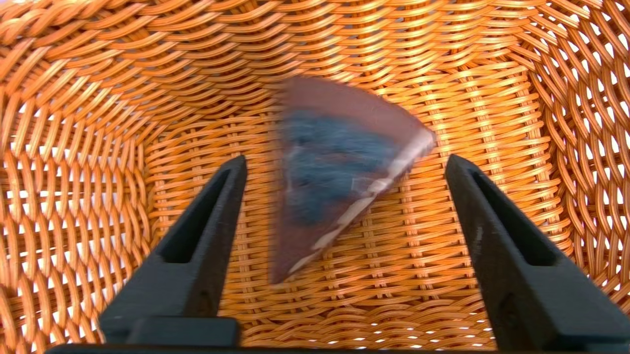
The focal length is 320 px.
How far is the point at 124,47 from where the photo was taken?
5.82 inches

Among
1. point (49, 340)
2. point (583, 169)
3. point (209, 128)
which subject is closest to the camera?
point (49, 340)

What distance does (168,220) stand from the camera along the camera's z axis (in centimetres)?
19.4

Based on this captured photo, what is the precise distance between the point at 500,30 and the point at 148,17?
17.4 cm

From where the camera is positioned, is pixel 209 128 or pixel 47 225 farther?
pixel 209 128

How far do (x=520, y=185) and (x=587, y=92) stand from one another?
0.055 m

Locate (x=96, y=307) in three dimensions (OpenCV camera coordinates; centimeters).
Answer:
(-10.9, 6.3, 15.5)

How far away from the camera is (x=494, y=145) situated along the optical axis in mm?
179

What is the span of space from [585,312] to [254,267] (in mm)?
154

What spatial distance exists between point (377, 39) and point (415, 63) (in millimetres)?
31

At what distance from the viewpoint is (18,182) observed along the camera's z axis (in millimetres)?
139

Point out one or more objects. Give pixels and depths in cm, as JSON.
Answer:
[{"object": "orange basket", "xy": [74, 148], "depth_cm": 16.5}]

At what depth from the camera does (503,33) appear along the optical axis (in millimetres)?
171

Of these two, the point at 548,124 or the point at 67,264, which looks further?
the point at 548,124

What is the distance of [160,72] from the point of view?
0.543 feet

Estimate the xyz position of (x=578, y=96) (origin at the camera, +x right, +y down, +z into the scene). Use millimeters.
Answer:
(134, -43, 162)

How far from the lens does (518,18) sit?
16.3cm

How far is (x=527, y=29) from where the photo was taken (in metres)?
0.169
